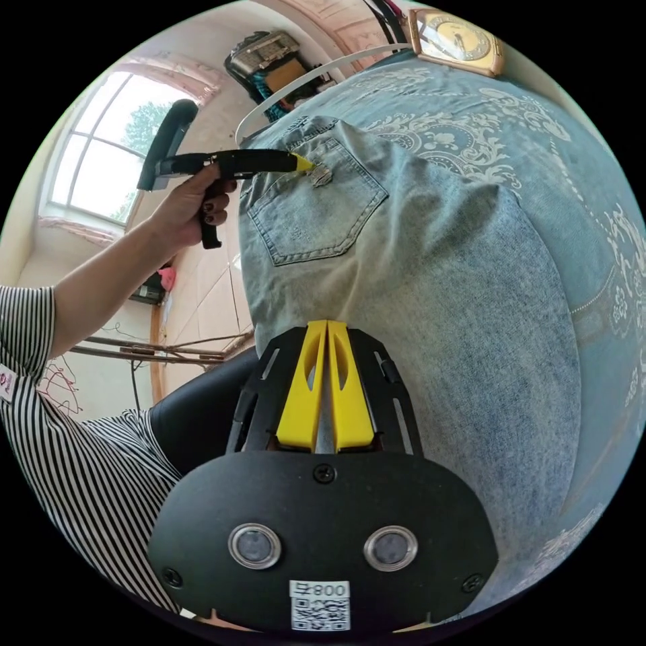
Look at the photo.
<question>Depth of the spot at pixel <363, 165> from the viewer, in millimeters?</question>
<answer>265 mm</answer>
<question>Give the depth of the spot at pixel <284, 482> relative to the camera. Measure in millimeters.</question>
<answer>43 mm</answer>
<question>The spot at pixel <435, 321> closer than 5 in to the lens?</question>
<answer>No</answer>
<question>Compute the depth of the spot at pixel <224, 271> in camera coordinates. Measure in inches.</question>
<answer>74.1 in</answer>
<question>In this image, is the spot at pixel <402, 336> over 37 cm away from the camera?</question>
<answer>No</answer>
